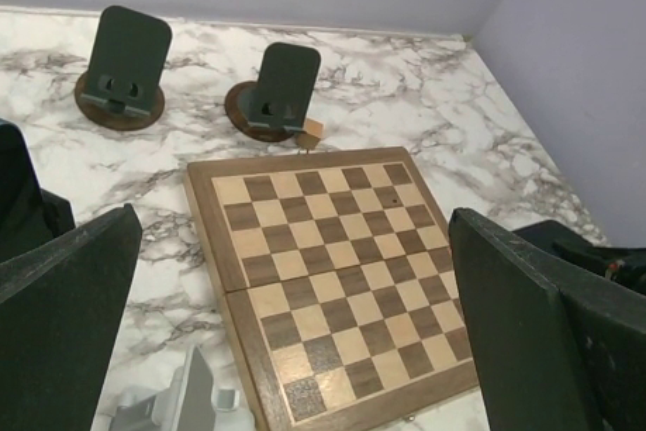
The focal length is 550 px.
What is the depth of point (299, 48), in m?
0.597
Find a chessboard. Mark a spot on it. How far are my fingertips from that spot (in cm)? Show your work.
Where the fingertips would meet: at (292, 222), depth ≈ 14.9 cm
Chessboard: at (330, 262), depth ≈ 54.9 cm
Forward = object depth − fingertip depth = 54.9 − 14.9 = 40.0 cm
Right of the fingertips ≈ 2.0 cm
Down from the fingertips ≈ 9.0 cm
Distance = √(forward² + right² + down²) = √(40.0² + 2.0² + 9.0²) = 41.0 cm
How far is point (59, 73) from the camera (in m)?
0.589
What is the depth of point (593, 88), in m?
0.846
